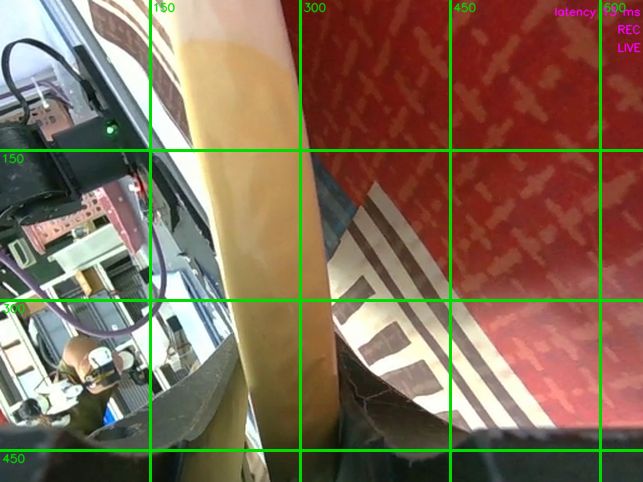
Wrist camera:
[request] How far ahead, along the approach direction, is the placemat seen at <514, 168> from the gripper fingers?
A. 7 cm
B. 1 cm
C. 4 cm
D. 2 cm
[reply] B
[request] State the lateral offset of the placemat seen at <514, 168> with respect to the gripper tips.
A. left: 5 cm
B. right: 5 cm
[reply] B
